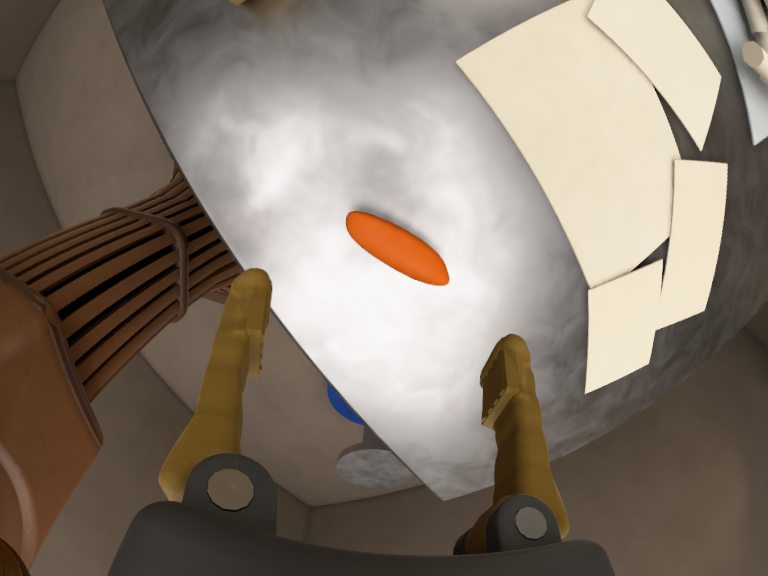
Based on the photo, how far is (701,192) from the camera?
0.666 ft

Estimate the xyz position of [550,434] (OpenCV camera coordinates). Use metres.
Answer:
(0.235, 0.206, 0.357)

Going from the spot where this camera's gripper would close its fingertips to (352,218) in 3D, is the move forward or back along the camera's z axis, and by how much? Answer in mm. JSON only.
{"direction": "forward", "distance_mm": 93}

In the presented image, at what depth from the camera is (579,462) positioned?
123.7 cm

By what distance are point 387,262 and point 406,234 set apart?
2.7 cm

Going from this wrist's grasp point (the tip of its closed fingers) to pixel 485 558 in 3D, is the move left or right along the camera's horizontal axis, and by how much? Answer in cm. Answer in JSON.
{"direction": "right", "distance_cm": 1.6}

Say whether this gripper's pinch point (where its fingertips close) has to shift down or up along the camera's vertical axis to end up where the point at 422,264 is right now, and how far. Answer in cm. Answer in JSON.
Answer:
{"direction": "up", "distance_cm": 3.7}

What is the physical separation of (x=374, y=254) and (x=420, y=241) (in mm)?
37

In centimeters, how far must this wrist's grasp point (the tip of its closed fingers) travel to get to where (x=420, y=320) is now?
15.0

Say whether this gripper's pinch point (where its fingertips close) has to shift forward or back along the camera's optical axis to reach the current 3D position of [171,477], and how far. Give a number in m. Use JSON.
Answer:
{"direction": "back", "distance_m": 0.092}

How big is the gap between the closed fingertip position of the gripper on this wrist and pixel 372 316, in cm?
14.5

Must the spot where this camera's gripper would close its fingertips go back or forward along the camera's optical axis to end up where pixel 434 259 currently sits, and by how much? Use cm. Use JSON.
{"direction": "forward", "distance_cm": 10.3}

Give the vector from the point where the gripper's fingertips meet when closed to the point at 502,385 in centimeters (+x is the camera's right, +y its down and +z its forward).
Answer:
(4.3, 1.7, -3.1)

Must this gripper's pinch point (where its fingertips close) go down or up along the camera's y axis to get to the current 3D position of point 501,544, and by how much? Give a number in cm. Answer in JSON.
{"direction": "down", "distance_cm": 3.5}

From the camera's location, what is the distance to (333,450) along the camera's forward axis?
4.961 ft

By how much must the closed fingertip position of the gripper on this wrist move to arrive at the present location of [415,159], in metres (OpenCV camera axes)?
(0.024, -0.117, 0.087)

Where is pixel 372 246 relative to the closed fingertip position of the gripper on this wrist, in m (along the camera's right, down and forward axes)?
(-0.009, -0.050, 0.098)

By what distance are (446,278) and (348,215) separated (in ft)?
0.302

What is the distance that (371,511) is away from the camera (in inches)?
64.32

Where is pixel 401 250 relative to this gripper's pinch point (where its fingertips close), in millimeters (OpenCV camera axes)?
(13, -47, 96)
